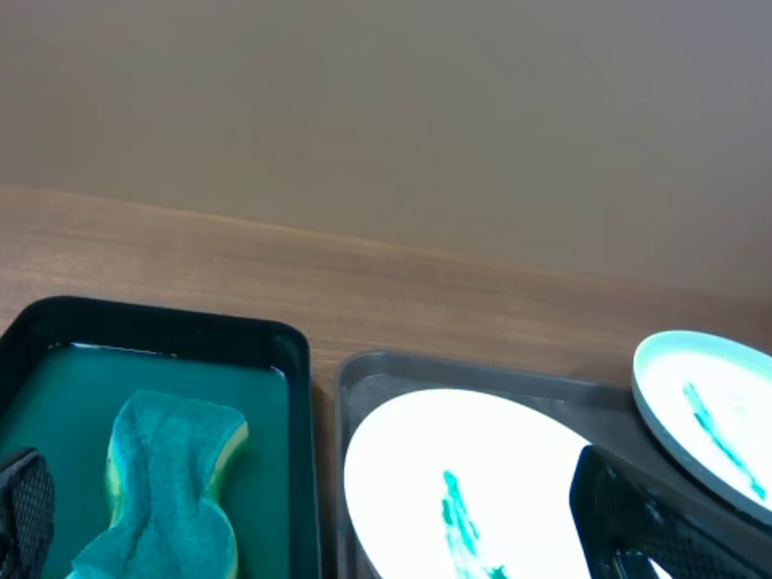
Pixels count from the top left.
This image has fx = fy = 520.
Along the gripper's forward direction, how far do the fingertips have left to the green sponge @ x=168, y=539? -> Looks like 8.4cm.
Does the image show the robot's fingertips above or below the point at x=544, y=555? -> In the image, the robot's fingertips are above the point at x=544, y=555.
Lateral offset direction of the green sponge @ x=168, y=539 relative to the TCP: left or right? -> My answer: left.
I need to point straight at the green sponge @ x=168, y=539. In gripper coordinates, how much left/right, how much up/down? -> The gripper should go 6.2cm left and 12.5cm down.
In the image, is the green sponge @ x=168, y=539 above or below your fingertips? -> In the image, the green sponge @ x=168, y=539 is below the fingertips.
